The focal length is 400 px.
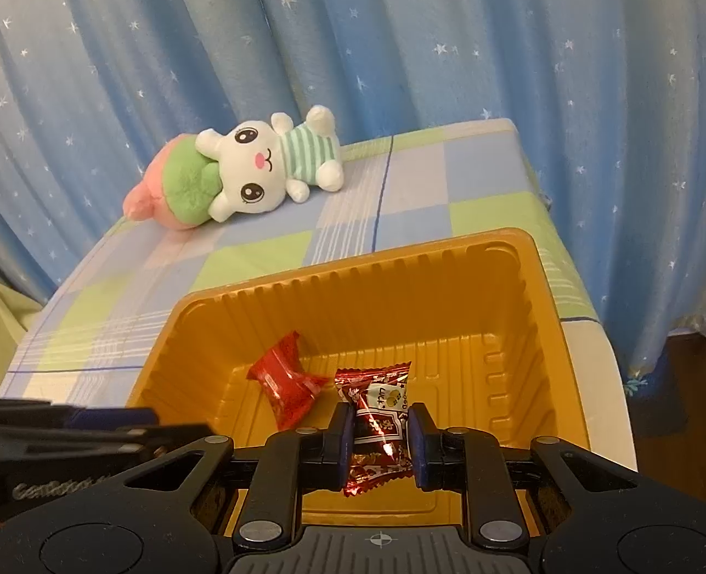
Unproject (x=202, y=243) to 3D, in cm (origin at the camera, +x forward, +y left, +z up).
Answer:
(53.5, 20.6, 6.0)

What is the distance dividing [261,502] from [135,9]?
0.854 m

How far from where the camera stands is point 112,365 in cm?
40.6

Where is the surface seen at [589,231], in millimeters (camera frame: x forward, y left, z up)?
(764, -499, 125)

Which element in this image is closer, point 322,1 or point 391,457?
point 391,457

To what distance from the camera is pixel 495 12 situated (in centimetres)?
49.0

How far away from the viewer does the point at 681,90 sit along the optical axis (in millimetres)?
428

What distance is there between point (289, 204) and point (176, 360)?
0.963ft

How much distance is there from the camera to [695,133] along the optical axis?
18.23 inches

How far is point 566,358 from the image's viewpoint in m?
0.167

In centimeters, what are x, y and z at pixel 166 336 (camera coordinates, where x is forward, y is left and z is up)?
(29.6, 14.6, -3.6)

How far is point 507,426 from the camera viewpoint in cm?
21.7

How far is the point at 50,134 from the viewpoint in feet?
2.490

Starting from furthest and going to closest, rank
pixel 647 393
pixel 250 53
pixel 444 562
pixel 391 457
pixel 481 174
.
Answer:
1. pixel 647 393
2. pixel 250 53
3. pixel 481 174
4. pixel 391 457
5. pixel 444 562

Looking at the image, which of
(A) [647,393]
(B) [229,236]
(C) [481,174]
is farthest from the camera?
(A) [647,393]

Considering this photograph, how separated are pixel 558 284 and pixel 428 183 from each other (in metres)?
0.220

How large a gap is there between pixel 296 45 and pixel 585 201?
2.006ft

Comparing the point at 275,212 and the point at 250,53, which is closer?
the point at 275,212

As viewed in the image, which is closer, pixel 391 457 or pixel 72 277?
pixel 391 457

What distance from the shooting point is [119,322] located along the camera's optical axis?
0.468m

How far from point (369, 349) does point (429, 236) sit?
0.136 metres

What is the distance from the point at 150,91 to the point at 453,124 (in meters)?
0.586

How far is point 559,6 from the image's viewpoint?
48.6 centimetres
